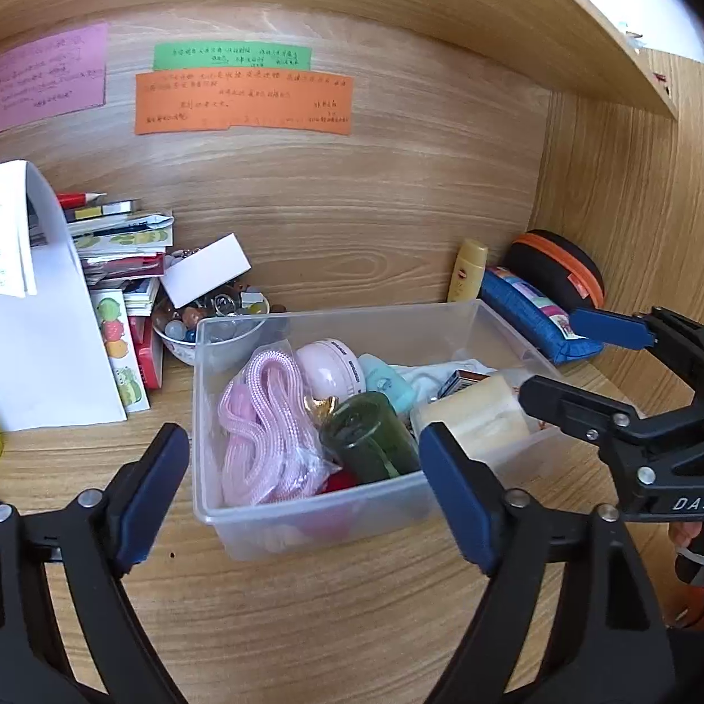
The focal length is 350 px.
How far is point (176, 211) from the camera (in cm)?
30.2
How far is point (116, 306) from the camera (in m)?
0.22
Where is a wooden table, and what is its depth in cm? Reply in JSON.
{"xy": [305, 620], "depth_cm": 14.2}
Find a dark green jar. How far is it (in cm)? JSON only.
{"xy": [370, 437], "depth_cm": 16.1}
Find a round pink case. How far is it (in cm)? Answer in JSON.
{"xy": [331, 366], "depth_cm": 23.5}
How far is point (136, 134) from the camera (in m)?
0.25
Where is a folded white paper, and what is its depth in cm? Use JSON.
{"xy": [40, 338], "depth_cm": 19.6}
